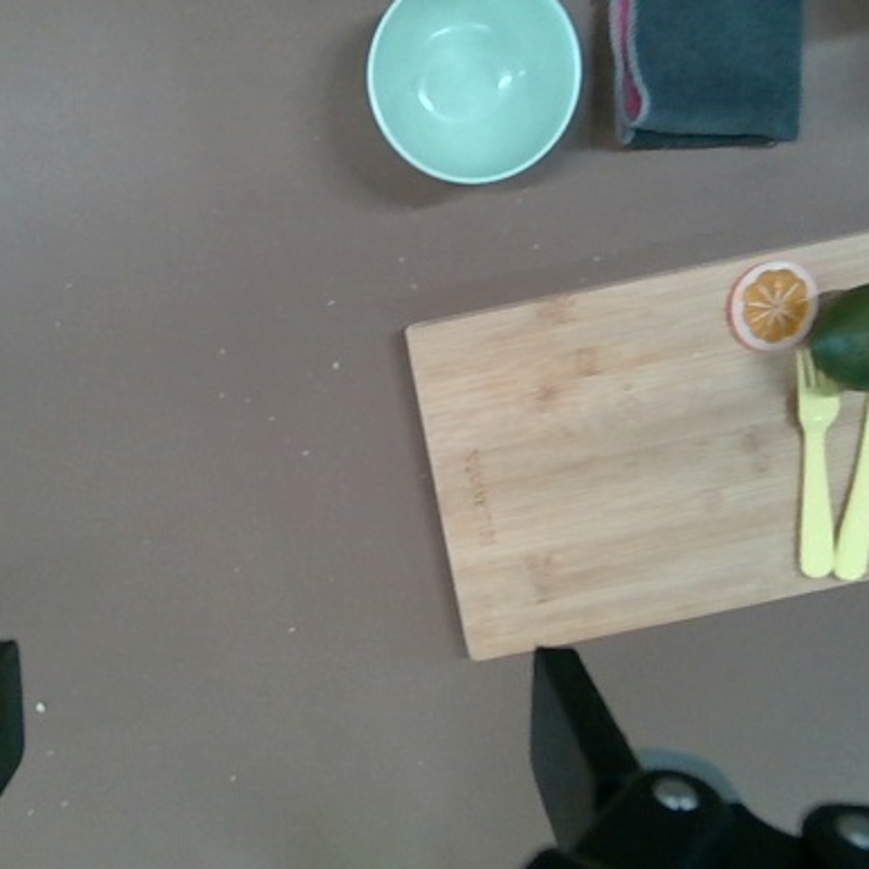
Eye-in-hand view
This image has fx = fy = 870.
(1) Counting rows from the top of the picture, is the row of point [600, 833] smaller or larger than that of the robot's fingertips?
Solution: larger
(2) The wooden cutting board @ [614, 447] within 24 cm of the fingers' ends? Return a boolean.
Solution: false
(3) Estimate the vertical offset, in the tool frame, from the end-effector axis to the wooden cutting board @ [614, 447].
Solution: down 5.0 cm
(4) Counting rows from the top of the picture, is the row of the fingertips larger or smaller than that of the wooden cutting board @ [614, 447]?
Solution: larger
